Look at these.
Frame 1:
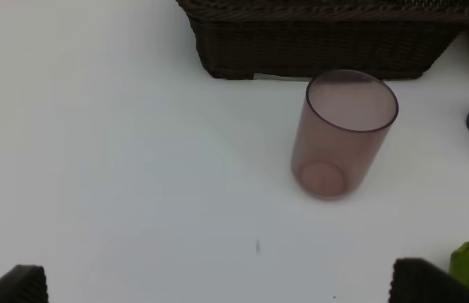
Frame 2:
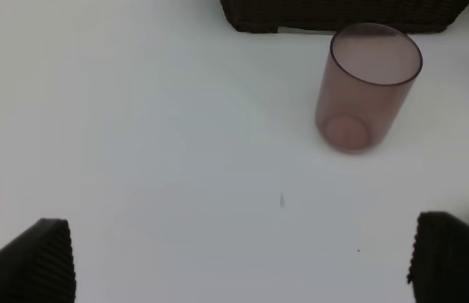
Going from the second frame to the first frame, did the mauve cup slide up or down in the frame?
down

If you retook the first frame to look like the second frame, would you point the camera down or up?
down

